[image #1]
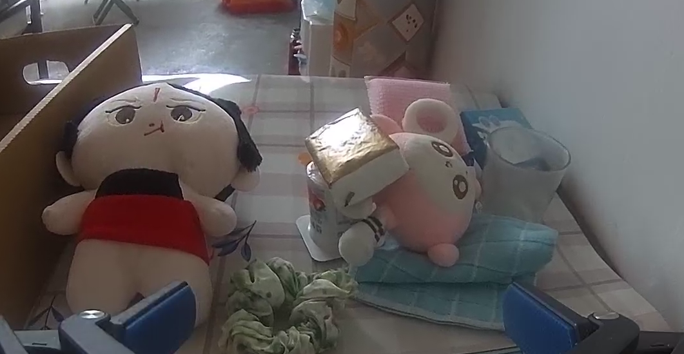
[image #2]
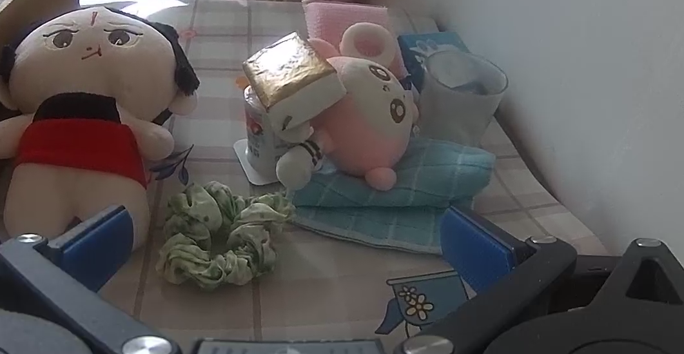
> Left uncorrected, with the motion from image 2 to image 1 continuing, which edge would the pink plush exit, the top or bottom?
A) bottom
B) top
A
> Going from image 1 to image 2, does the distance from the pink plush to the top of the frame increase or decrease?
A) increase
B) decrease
B
